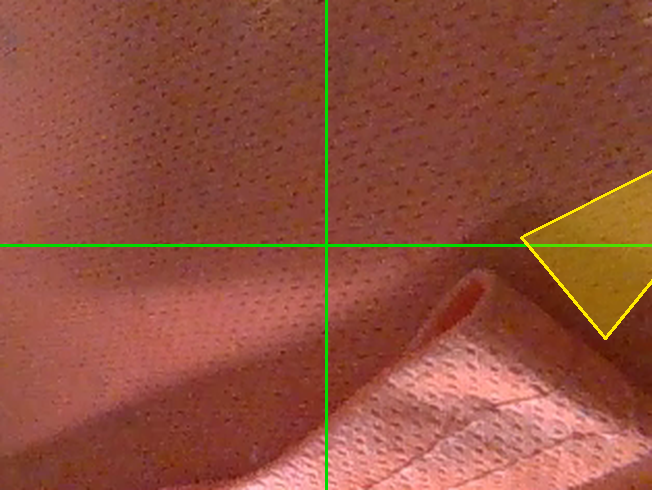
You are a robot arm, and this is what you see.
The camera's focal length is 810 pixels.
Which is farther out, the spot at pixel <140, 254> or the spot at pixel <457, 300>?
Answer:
Probably the spot at pixel <140, 254>.
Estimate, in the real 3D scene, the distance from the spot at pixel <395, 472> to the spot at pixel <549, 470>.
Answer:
1.6 centimeters
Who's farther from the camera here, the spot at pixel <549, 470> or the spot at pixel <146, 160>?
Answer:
The spot at pixel <146, 160> is the more distant one.
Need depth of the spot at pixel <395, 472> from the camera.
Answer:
That's 9.2 centimeters.
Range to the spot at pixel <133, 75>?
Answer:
Somewhere near 10.1 centimeters.
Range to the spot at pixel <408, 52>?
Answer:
Somewhere near 8.3 centimeters.
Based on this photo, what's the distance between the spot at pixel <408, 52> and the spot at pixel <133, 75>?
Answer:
It's about 3.7 centimeters.
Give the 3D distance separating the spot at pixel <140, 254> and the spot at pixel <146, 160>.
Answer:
I get 1.4 centimeters.
